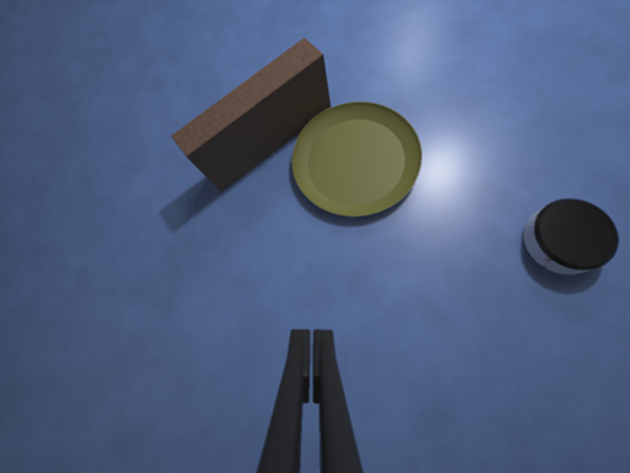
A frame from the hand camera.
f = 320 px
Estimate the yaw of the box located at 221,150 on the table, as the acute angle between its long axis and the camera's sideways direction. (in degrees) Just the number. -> 38
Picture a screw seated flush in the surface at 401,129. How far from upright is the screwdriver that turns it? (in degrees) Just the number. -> 30
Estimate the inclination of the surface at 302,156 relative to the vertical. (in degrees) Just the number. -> 60
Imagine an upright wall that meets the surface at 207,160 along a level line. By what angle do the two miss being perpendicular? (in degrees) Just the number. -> 90
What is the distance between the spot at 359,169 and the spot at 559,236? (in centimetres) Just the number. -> 25.0
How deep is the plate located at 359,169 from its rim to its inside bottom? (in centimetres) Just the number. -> 1.3
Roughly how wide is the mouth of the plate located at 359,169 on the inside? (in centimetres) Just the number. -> 17.8
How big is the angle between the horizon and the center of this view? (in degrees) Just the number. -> 71
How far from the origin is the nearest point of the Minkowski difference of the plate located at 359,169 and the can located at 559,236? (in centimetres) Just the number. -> 14.3
